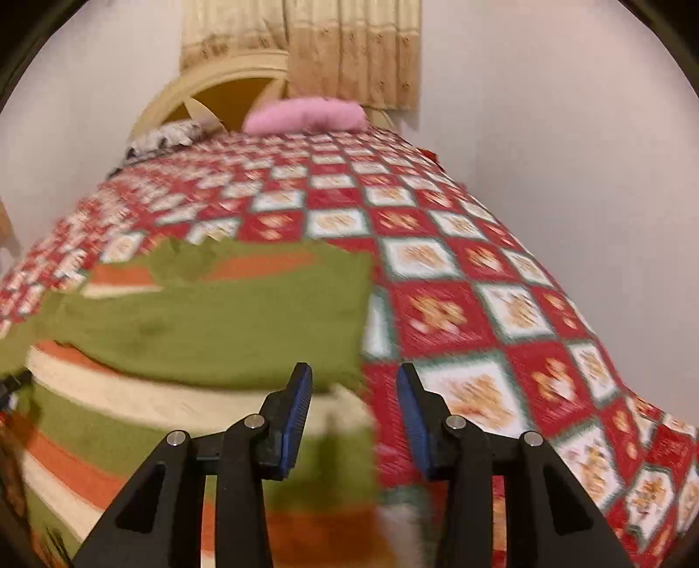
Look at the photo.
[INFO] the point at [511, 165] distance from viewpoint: 123.0 centimetres
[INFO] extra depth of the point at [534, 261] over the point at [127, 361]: 19.8 centimetres
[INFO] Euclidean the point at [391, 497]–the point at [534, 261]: 39.4 centimetres
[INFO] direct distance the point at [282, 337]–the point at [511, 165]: 164.4 centimetres
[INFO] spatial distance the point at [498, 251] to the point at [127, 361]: 44.1 centimetres
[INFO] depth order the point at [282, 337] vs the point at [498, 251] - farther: the point at [498, 251]
